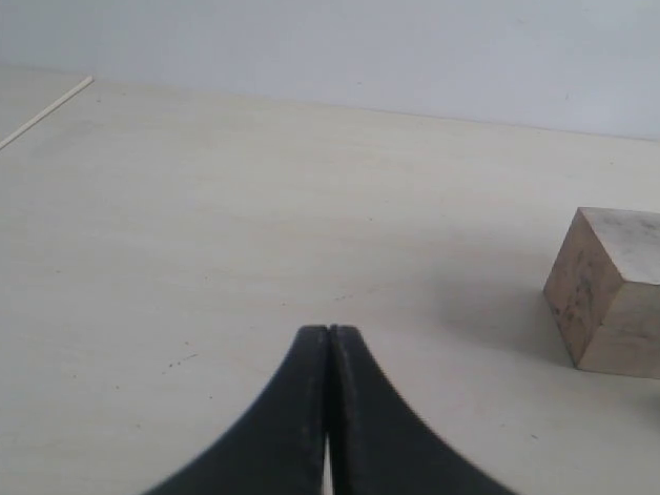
> What's the depth to the spot at pixel column 536, row 416? Use cm.
Roughly 30.7 cm from the viewpoint.
> Can you tell how far the spot at pixel column 106, row 189 is from the camera? Use cm.
47.7 cm or so.
> Estimate the true distance between the spot at pixel column 536, row 416 and the spot at pixel column 513, row 288. Use cm.
I get 11.2 cm.
> Which has the larger distance to the camera, the spot at pixel column 338, row 164 or the spot at pixel column 628, row 356?
the spot at pixel column 338, row 164
> Please estimate how far the spot at pixel column 602, row 14 lies from the spot at pixel column 106, row 189. Use cm.
About 55.2 cm.
> Tell me how far into the scene the spot at pixel column 602, row 14 sits, measured from the camera. Use cm.
That's 56.5 cm.
